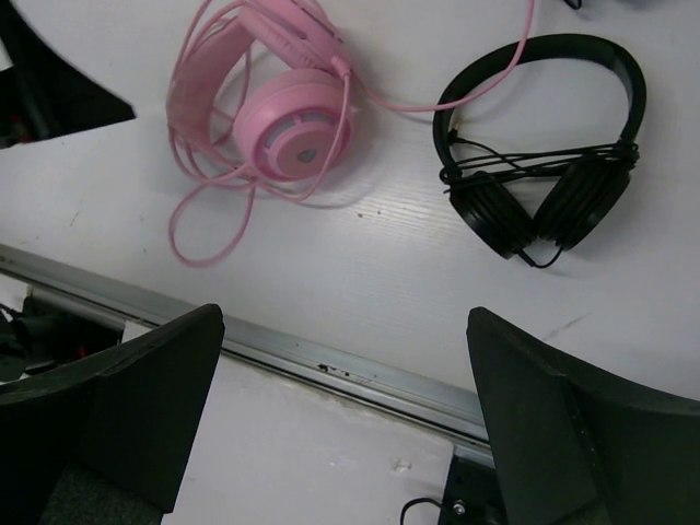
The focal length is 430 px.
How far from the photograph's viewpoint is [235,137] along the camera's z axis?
0.360 meters

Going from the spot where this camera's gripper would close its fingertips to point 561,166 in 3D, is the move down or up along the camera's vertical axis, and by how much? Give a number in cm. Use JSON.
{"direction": "up", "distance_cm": 8.7}

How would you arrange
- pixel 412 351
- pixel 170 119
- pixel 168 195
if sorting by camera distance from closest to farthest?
pixel 412 351
pixel 170 119
pixel 168 195

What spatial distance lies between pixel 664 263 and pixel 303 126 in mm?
290

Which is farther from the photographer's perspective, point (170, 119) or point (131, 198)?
point (131, 198)

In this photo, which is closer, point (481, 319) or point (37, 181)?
point (481, 319)

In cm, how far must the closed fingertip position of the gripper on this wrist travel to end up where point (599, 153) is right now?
22.9

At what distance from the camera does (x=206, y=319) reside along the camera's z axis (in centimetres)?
13.4

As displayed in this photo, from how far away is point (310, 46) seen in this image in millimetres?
336

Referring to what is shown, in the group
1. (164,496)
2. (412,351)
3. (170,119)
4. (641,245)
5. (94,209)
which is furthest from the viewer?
(94,209)

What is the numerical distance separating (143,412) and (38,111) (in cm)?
31.3

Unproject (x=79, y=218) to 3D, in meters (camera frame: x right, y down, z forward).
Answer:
(-0.376, -0.055, 0.571)

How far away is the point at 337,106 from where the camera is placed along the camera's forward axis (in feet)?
1.120

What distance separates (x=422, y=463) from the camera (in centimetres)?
37.1

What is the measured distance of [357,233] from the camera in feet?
1.338

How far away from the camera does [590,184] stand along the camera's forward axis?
27.4 centimetres

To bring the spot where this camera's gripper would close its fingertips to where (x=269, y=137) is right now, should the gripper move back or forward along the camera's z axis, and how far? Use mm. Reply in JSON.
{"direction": "forward", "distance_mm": 192}

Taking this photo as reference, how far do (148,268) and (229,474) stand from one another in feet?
0.838

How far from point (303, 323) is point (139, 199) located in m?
0.272

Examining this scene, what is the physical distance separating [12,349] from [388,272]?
423 millimetres

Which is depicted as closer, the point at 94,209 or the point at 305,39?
the point at 305,39

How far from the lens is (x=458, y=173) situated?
33.4cm

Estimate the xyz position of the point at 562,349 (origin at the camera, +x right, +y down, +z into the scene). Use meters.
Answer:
(0.160, 0.071, 0.336)

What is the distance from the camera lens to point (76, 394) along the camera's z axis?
7.4 centimetres

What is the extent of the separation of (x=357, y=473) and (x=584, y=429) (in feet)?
1.208

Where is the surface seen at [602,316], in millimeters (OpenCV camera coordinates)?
(185, 44, 326)

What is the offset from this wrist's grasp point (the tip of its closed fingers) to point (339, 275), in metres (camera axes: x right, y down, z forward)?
(-0.013, -0.004, 0.266)
